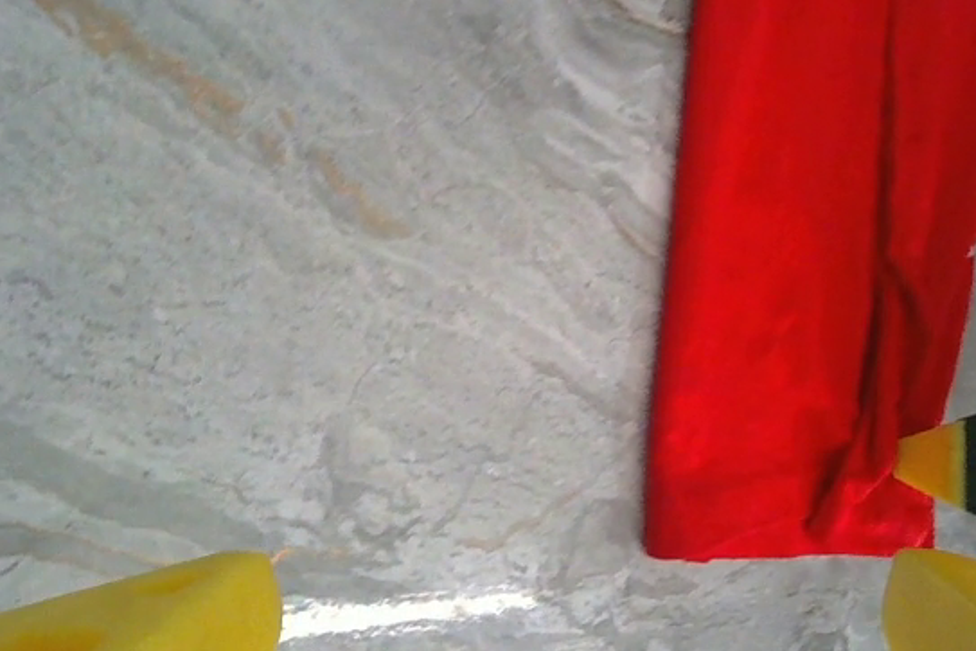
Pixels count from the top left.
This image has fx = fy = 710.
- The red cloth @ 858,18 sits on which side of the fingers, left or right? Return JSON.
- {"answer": "right"}
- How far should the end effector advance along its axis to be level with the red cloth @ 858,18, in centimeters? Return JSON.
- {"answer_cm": 27.7}
